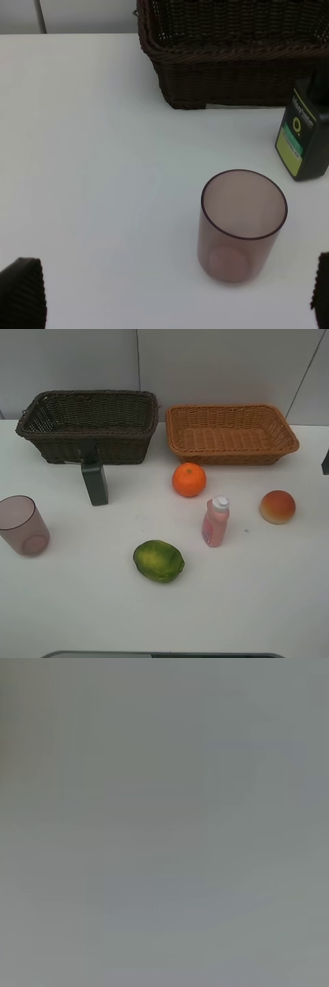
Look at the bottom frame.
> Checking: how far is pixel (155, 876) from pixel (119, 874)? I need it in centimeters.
Best guess: 1.0 cm.
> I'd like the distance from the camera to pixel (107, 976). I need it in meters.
About 0.284 m from the camera.
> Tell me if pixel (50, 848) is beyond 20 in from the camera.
no
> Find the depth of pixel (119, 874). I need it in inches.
11.1 in from the camera.
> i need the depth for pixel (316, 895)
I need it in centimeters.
28.6 cm from the camera.
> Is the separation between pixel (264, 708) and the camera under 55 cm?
yes
